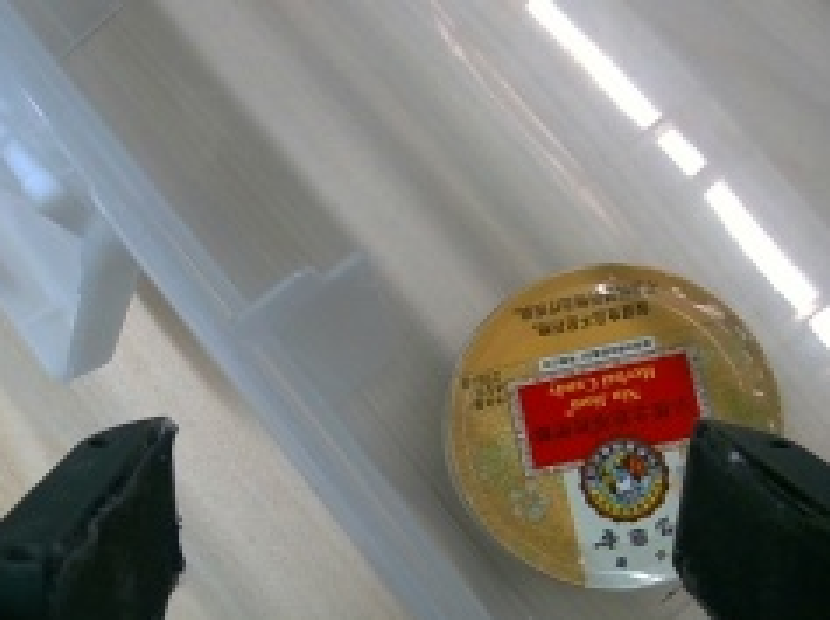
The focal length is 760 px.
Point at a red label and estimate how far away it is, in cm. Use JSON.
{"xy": [628, 401], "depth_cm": 15.9}
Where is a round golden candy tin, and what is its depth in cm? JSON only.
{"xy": [614, 355], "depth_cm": 16.0}
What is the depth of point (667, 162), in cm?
18.8
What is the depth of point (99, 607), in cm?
7.5
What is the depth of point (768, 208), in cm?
18.5
